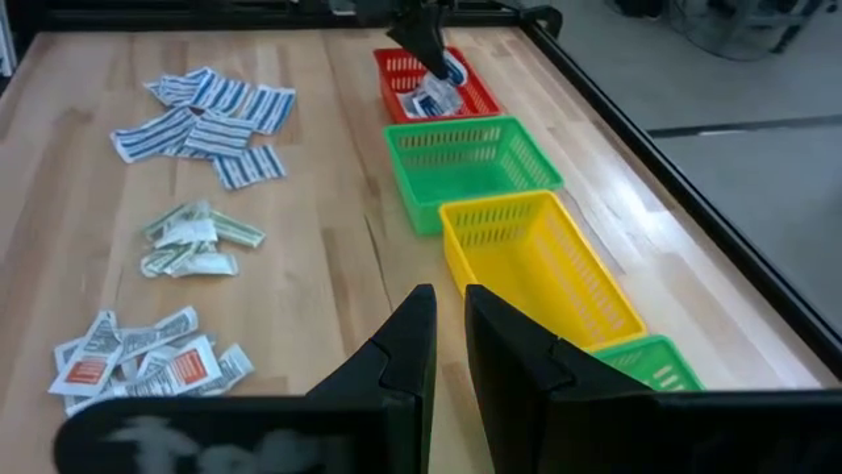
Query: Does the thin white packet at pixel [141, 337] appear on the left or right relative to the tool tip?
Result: Left
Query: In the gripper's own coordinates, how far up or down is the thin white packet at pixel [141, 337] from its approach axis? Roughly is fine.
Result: 12 centimeters down
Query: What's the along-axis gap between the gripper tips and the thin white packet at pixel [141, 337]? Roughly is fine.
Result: 17 centimeters
